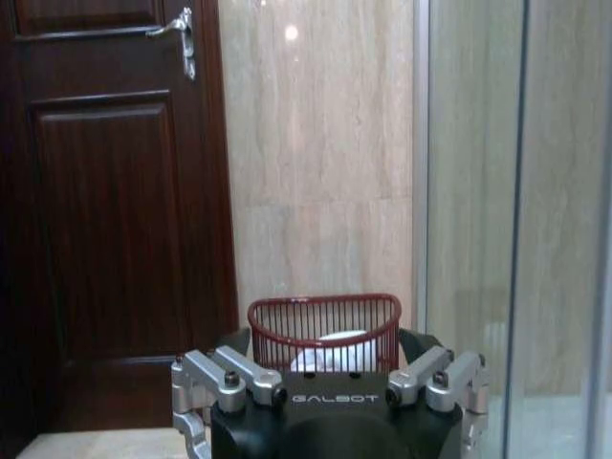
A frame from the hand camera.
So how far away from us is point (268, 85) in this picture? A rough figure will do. About 78 centimetres
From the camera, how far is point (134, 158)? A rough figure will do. About 90 centimetres
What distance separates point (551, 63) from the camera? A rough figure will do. About 39 centimetres
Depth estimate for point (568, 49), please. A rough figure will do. About 37 centimetres
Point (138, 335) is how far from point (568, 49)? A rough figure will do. About 112 centimetres
